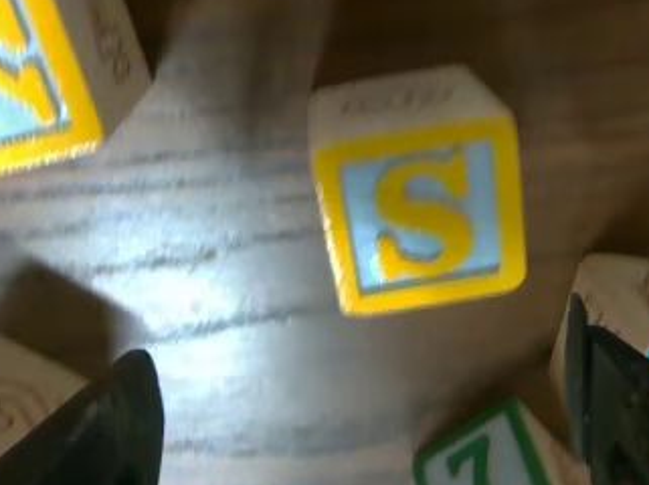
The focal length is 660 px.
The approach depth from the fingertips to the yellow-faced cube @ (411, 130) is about 1.6 centimetres.
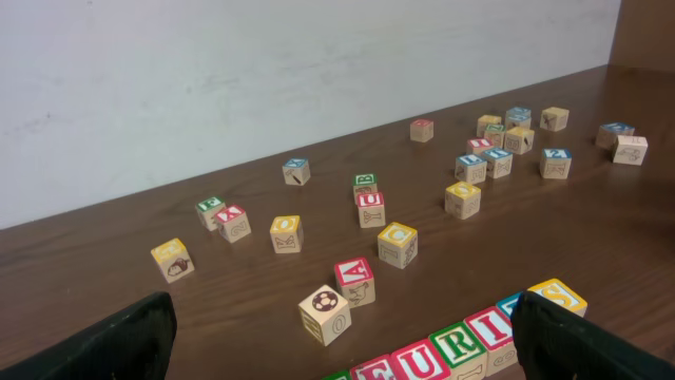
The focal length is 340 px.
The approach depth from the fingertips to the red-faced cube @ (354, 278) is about 16.4 centimetres.
